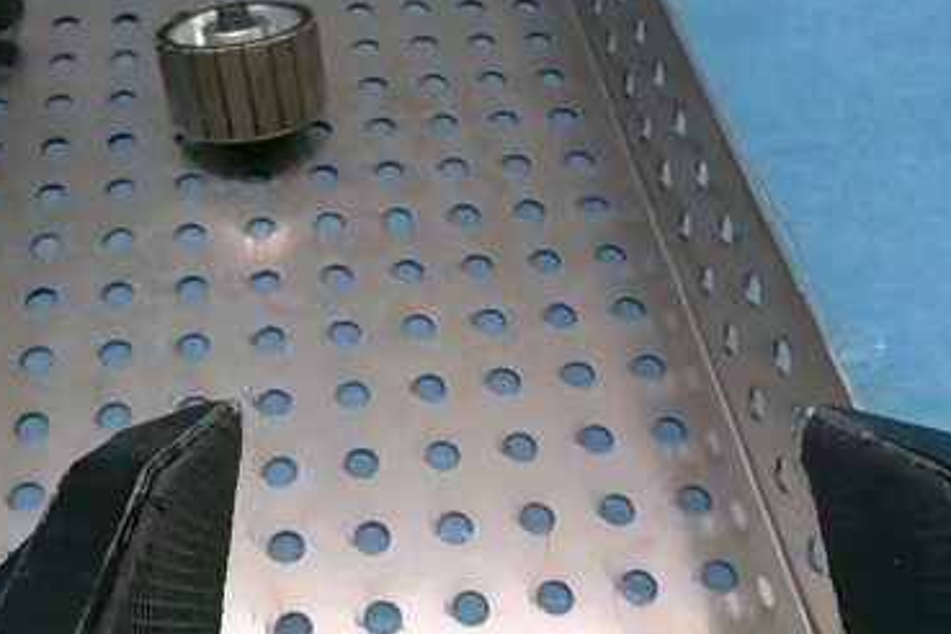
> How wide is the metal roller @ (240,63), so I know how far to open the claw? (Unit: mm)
32
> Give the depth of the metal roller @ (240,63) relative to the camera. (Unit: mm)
200
